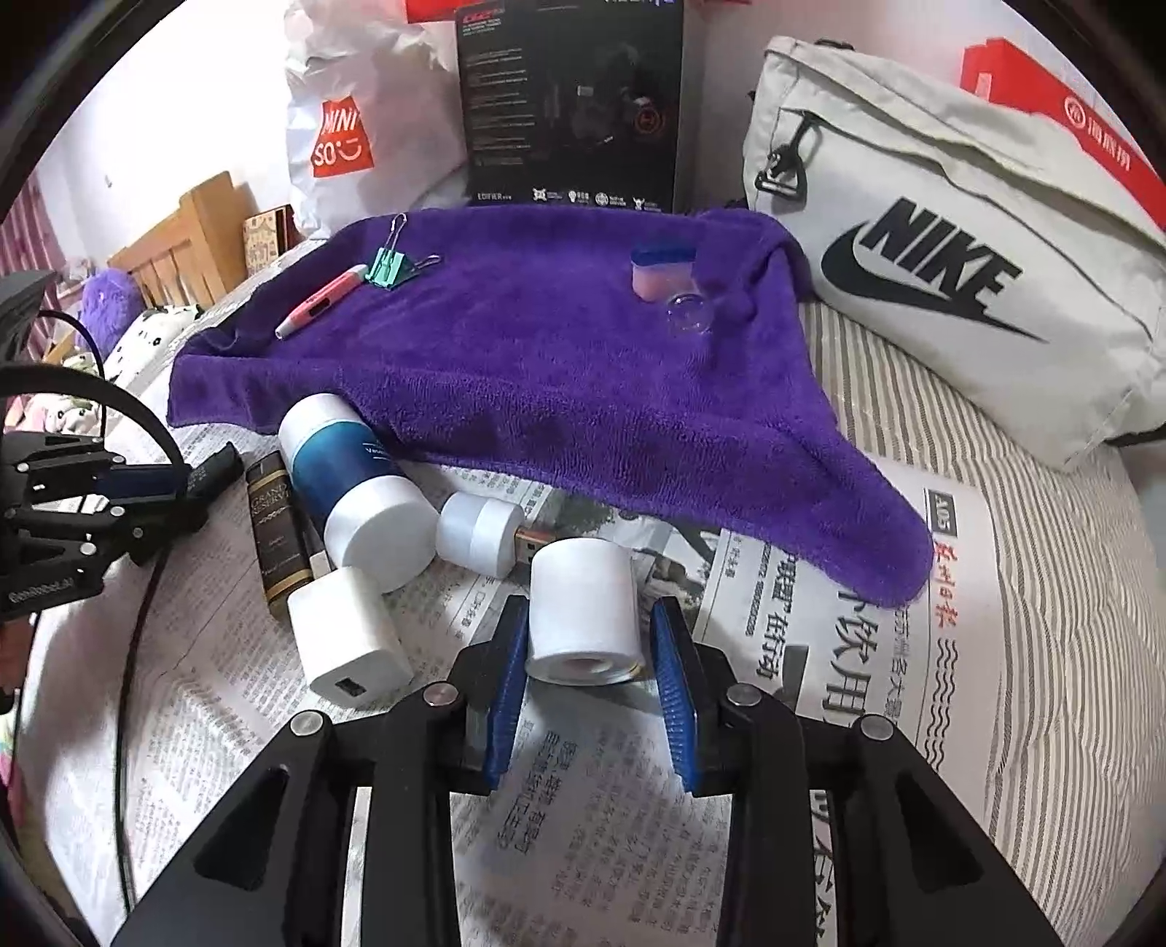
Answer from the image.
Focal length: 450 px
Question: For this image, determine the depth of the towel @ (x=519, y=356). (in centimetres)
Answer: 20.1 cm.

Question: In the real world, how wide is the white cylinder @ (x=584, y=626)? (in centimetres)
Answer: 2.6 cm.

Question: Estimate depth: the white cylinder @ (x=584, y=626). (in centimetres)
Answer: 9.9 cm.

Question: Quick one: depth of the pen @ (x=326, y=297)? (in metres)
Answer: 0.249 m.

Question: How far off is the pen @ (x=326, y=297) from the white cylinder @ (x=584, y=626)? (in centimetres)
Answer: 28.9 cm.

